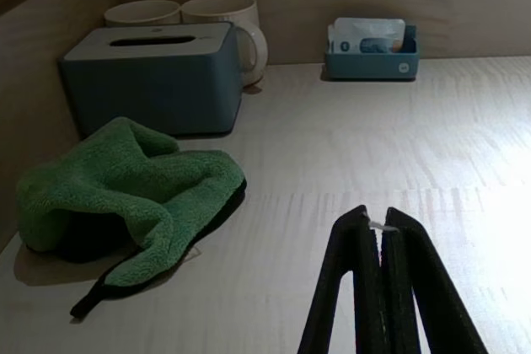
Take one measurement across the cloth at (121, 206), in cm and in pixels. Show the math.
Physical size ≈ 15.2 cm
Endpoints: (49, 255), (206, 150)
Size in pixels = √((206 - 49)² + (255 - 150)²) = 189 px
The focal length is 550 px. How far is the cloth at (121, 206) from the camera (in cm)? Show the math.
Depth = focal length · physical size / size in pixels = 550 · 15.2 / 189 = 44.2 cm
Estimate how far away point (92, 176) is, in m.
0.404
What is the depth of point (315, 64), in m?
0.747
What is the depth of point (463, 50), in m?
0.745
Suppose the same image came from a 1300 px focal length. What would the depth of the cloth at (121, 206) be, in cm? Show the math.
Depth = focal length · physical size / size in pixels = 1300 · 15.2 / 189 = 104.6 cm
